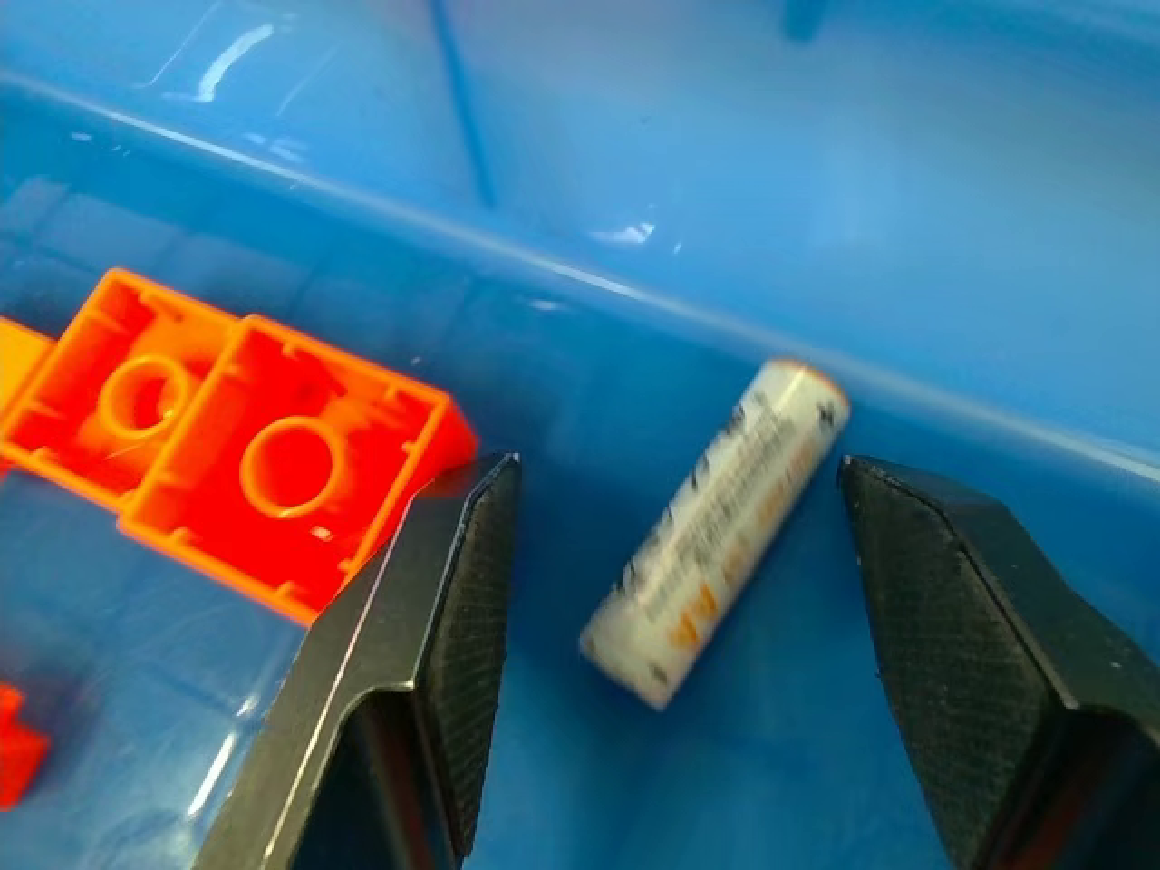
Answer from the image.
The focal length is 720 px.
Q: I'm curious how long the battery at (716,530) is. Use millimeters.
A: 50 millimeters
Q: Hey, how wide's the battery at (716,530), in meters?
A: 0.014 meters
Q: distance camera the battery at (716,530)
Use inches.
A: 3.7 inches
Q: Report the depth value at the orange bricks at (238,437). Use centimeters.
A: 10.3 centimeters
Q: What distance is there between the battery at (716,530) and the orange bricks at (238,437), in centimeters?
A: 6.9 centimeters
